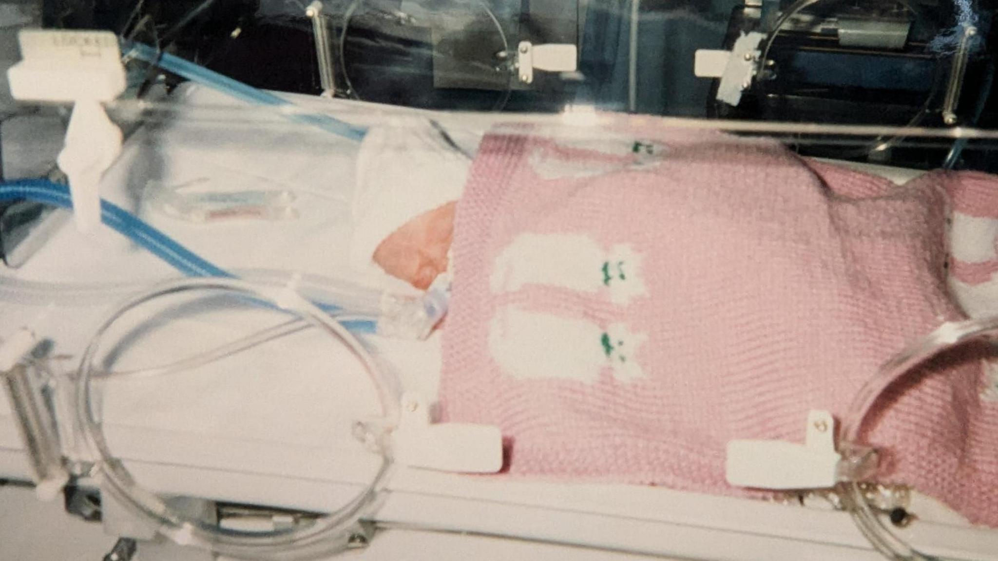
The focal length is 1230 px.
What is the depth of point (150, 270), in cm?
88.7
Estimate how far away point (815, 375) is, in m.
0.722
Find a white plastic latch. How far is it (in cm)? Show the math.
Position in the image: (83, 87)
Edge pixels: (61, 31), (99, 223)
Span in pixels = √((99 - 61)² + (223 - 31)²) = 196 px
Physical span ≈ 11.5 cm
Distance = focal length · physical span / span in pixels = 1230 · 11.5 / 196 = 72.2 cm
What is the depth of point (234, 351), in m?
0.816
